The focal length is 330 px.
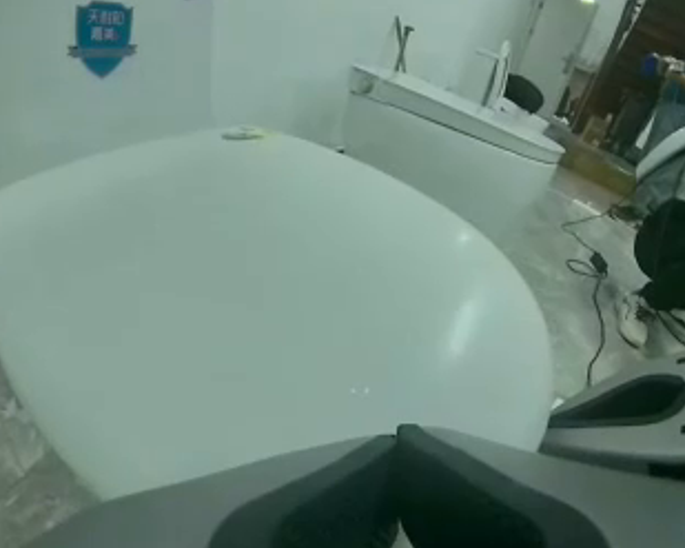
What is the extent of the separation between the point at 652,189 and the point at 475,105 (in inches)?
32.02

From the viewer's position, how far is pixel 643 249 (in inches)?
37.87

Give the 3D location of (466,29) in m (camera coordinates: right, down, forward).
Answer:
(0.808, -1.701, 1.904)

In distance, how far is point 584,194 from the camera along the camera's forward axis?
7.731 feet

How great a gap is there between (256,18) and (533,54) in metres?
4.708

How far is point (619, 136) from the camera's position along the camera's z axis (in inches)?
140.69

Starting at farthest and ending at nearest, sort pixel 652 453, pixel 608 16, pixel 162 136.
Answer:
pixel 608 16, pixel 162 136, pixel 652 453

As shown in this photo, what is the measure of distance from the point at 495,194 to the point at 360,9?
916mm

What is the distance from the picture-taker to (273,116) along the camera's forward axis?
3.495ft

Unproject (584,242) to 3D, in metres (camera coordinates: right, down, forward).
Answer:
(1.267, -0.166, 1.490)

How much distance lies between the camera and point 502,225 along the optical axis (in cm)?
91.6

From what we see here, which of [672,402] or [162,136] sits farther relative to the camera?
[162,136]

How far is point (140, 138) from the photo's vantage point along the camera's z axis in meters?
0.347

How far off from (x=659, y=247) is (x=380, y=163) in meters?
1.039

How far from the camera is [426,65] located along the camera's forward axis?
1.742 meters

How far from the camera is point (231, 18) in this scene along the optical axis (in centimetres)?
74.6

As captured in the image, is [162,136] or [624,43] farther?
[624,43]

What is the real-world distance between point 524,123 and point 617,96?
3277mm

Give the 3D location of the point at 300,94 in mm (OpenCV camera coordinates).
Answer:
(-161, -633, 1110)

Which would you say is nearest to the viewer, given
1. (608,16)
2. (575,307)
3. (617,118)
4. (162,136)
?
(162,136)

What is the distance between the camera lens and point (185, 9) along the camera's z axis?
31.8 cm

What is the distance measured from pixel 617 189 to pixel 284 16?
369.9 cm
